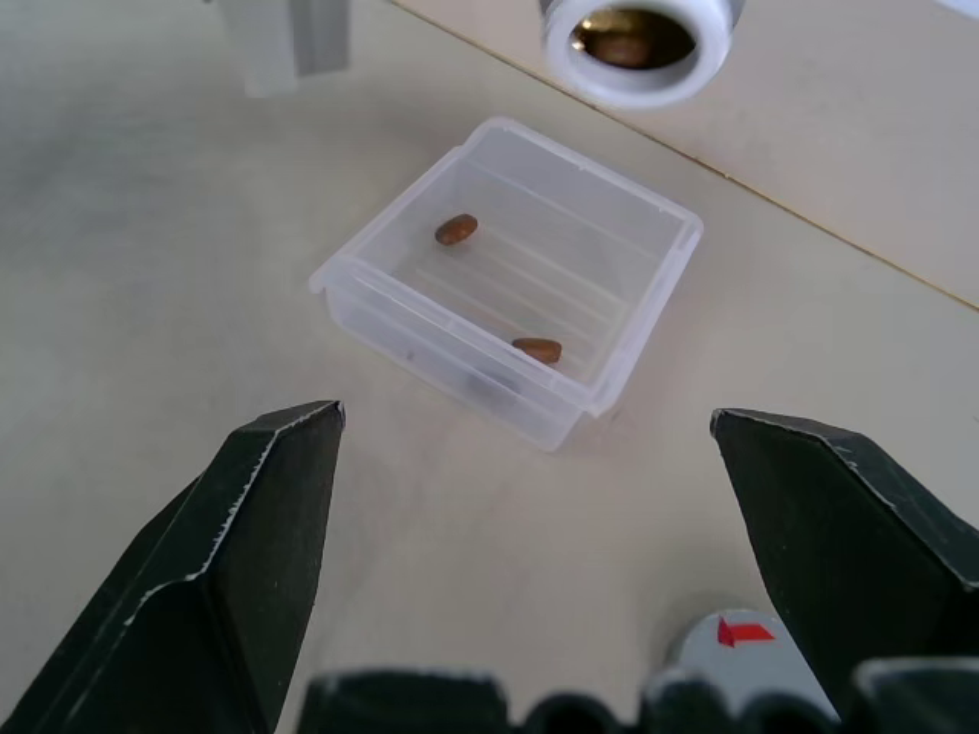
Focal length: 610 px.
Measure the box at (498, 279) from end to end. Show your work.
Physical span ≈ 10.5 cm
Edge pixels: (437, 385), (573, 149)
Apparent span = sqrt((573 - 437)^2 + (385 - 149)^2) = 272 px
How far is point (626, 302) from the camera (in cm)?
25.4
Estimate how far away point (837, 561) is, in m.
0.071
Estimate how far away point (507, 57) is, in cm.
34.5
